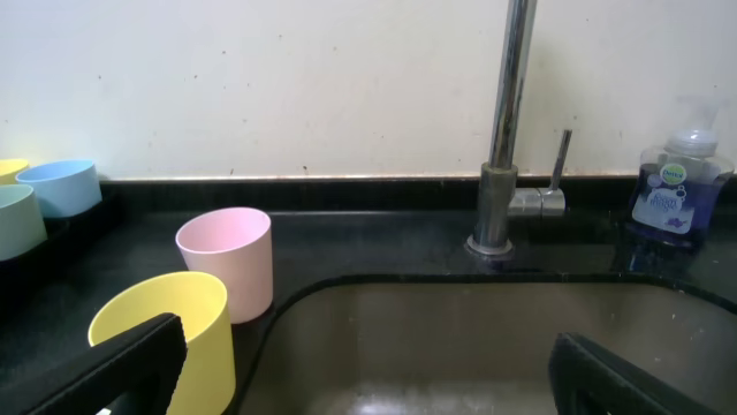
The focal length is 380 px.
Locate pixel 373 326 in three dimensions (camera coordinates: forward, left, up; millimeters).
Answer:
(380, -7, -116)

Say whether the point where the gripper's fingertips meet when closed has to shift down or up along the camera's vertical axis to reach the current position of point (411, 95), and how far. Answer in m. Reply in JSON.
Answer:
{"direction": "up", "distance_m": 0.183}

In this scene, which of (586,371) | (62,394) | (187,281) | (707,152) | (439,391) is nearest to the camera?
(62,394)

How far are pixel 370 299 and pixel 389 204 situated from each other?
182mm

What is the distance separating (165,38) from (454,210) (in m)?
0.45

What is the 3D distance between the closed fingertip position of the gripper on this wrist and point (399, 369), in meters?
0.26

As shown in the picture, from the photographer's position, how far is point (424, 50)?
0.47 meters

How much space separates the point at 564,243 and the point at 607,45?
0.842 ft

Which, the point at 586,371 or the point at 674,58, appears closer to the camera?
the point at 586,371

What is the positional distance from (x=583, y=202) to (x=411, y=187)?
248mm

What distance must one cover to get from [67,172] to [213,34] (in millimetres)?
268

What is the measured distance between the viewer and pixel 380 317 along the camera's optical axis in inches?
15.38

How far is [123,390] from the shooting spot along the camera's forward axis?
7.3cm

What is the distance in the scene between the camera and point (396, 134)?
1.701ft

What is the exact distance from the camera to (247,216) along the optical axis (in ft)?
1.13

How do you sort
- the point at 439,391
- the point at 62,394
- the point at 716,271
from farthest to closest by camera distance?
the point at 716,271 → the point at 439,391 → the point at 62,394

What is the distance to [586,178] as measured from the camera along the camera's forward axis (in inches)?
20.72

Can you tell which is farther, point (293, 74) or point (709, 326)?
point (293, 74)

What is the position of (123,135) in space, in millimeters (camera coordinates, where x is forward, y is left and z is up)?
(534, 346, 108)

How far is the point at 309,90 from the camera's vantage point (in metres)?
0.50

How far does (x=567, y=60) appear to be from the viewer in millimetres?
480

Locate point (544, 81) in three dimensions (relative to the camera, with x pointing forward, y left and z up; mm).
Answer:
(491, -232, 170)

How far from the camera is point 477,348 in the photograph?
350mm

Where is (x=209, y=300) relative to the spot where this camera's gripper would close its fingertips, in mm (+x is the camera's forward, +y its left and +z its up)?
(165, 111, -32)

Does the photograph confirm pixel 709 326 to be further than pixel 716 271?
No

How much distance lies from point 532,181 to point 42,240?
23.77 inches

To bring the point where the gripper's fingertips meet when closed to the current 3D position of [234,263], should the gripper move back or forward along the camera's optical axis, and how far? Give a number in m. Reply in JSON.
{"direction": "forward", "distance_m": 0.201}
